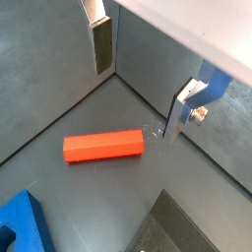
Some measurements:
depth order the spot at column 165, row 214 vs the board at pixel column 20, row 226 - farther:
The spot at column 165, row 214.
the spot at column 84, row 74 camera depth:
15.0 inches.
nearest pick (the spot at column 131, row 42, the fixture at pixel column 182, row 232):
The fixture at pixel column 182, row 232.
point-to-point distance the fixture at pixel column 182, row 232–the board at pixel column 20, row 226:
9.2 inches.
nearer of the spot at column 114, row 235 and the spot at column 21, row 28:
The spot at column 114, row 235.
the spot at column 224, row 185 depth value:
11.4 inches.
